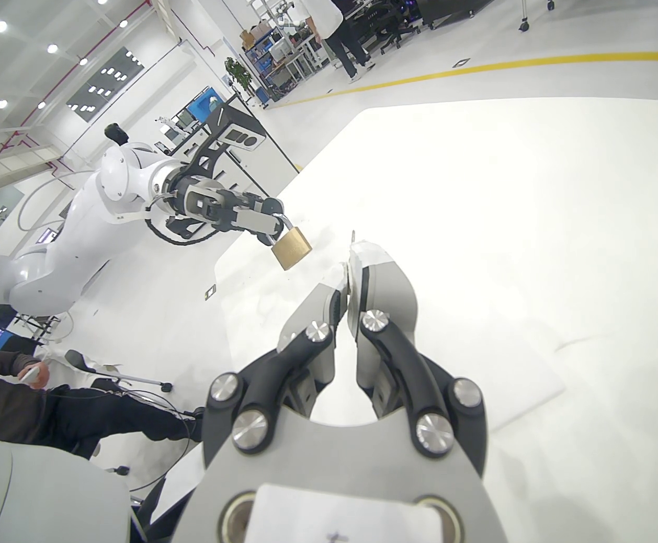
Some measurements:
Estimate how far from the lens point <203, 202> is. 29.9 cm.
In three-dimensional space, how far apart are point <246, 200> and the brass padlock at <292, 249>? 8.8 cm.
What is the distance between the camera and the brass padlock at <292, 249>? 32.0 cm.
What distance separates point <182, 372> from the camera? 178.7 cm.
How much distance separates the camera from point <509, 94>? 146.1 cm.
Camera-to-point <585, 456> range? 13.5 cm.
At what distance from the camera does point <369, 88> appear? 313.2 cm.
